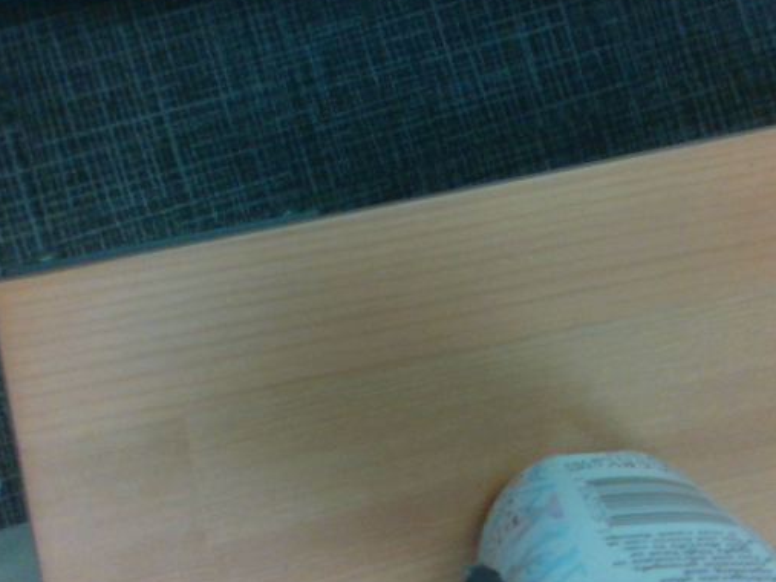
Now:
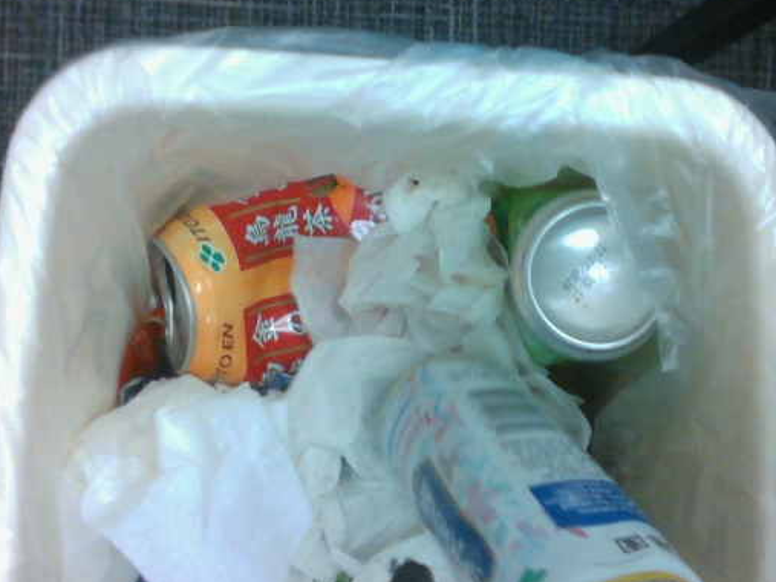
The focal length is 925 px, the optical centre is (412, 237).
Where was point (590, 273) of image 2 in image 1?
out of view
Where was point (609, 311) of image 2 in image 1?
out of view
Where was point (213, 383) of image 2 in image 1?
out of view
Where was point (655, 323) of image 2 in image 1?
out of view
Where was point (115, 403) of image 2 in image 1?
out of view
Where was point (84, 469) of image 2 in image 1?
out of view
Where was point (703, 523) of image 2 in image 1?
out of view
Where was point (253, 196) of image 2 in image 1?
out of view
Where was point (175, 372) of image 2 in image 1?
out of view
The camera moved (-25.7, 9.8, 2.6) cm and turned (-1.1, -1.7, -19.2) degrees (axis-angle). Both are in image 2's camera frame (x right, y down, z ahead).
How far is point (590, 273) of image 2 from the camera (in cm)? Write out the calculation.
In image 1: out of view, so can't triangulate
Depth by eye ≈ 30.6 cm
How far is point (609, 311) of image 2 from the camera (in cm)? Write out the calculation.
In image 1: out of view, so can't triangulate
Depth by eye ≈ 30.9 cm
